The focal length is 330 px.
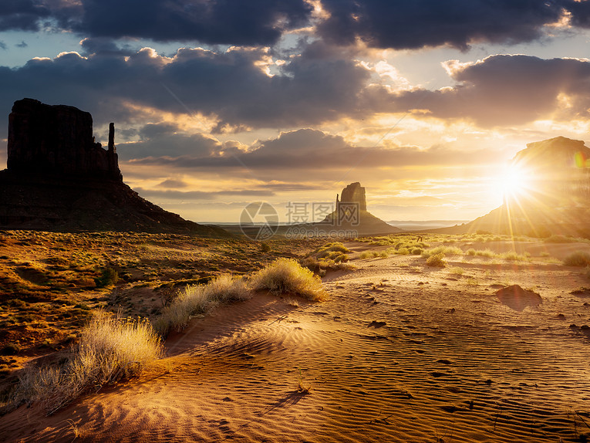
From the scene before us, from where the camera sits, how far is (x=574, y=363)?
663 cm

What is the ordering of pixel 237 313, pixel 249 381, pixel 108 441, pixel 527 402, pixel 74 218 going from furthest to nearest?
pixel 74 218 → pixel 237 313 → pixel 249 381 → pixel 527 402 → pixel 108 441

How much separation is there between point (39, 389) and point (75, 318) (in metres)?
11.5

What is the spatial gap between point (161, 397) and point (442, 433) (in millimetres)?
4300

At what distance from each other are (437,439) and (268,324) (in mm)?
6685

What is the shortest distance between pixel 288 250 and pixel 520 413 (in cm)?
4843

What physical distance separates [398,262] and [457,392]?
19515mm

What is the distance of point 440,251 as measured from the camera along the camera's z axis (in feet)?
89.7

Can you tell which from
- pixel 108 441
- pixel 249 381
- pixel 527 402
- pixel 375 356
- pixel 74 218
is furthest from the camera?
pixel 74 218

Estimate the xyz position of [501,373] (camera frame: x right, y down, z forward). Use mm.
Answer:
(3973, 2932, 6190)

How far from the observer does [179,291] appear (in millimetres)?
14839

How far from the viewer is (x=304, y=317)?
36.6 ft

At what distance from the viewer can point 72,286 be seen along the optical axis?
21.6 m

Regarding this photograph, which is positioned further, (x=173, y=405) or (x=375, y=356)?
(x=375, y=356)

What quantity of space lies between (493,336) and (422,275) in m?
10.3

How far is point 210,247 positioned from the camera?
50393mm

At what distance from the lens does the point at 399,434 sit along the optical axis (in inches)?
166

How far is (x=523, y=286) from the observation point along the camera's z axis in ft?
48.7

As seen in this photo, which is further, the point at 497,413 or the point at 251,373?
the point at 251,373

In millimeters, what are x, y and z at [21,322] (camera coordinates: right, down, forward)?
(-11748, 4365, 14151)

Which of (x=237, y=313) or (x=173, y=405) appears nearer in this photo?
(x=173, y=405)

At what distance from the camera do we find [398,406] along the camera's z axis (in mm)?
4989

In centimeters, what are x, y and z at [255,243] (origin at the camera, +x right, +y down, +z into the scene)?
(-754, 427, 6262)
